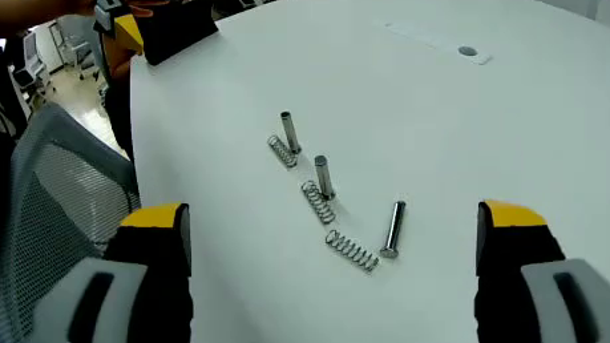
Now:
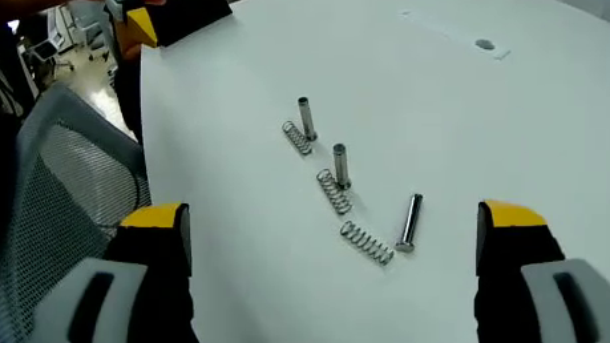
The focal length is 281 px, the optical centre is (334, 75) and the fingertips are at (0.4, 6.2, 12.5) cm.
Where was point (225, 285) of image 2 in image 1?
[224, 289]
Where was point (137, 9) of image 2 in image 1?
[124, 16]
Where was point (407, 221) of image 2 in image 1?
[390, 228]
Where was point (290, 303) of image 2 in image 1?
[280, 310]
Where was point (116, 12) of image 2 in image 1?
[104, 20]
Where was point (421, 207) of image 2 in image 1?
[404, 214]
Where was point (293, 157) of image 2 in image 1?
[278, 169]
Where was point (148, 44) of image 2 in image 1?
[136, 53]
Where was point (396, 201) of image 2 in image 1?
[380, 208]
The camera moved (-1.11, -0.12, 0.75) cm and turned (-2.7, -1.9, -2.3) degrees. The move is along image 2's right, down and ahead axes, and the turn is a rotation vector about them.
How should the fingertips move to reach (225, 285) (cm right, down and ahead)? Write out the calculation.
Same point in image 1: (224, 289)
Lens distortion: too large to triangulate
Depth by eye: about 18.1 cm
Right of the camera: about -9.6 cm
Down from the camera: about 18.4 cm
From the fingertips = (right, down, depth) - fingertips = (-9.6, 18.4, 18.1) - (0.4, 6.2, 12.5) = (-10.0, 12.2, 5.6) cm
Is that point where the fingertips would close? no
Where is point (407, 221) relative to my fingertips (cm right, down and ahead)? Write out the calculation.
Same point in image 1: (390, 228)
Lens distortion: too large to triangulate
Depth by eye: about 22.2 cm
Right of the camera: about 6.5 cm
Down from the camera: about 13.1 cm
From the fingertips = (right, down, depth) - fingertips = (6.5, 13.1, 22.2) - (0.4, 6.2, 12.5) = (6.1, 6.9, 9.7) cm
Is that point where the fingertips would close? no
